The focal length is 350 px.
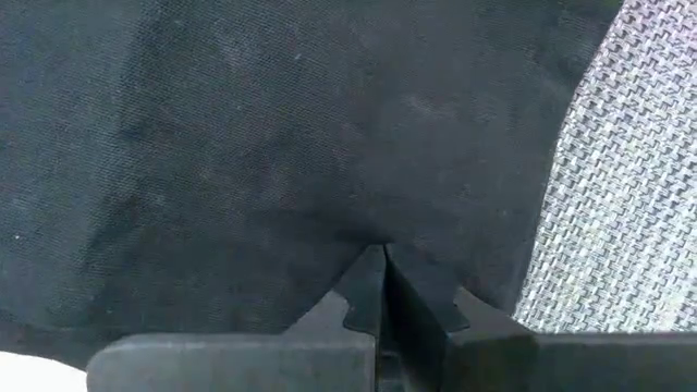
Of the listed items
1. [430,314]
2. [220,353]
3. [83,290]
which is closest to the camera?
[220,353]

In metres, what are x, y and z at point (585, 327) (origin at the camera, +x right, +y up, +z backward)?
(0.069, -0.038, -0.104)

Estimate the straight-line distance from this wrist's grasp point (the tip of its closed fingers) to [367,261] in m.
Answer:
0.024

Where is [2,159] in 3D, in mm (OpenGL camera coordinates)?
(-79, 9, -79)

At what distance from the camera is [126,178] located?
8.2 cm

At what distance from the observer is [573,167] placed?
0.095 metres

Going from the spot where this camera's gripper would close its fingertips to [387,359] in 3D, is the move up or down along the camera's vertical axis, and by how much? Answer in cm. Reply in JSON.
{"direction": "down", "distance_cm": 2.2}

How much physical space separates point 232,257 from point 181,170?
25 mm

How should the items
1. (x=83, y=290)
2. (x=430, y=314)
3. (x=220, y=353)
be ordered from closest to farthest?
(x=220, y=353)
(x=430, y=314)
(x=83, y=290)

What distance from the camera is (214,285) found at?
0.092 metres

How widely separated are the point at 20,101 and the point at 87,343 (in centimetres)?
5.9

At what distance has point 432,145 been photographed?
9.3 cm

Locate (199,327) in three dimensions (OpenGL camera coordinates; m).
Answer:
(-0.040, -0.034, -0.094)

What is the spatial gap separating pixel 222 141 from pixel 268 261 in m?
0.033

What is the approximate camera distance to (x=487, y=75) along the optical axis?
0.302 feet

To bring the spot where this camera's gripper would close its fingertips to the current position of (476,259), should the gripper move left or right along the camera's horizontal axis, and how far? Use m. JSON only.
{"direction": "right", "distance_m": 0.024}

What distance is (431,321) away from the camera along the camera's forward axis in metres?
0.063

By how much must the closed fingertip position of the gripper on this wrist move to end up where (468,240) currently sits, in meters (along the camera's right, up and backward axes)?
(0.022, 0.008, 0.014)

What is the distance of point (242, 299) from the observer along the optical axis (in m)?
0.094

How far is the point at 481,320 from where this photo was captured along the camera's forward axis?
0.060 meters

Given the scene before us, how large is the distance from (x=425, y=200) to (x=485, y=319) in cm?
3.9

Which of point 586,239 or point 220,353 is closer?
point 220,353

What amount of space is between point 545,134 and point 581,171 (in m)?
0.015

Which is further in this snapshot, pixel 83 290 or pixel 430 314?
pixel 83 290

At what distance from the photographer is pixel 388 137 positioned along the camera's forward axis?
0.301 feet

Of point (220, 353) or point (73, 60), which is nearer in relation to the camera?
point (220, 353)
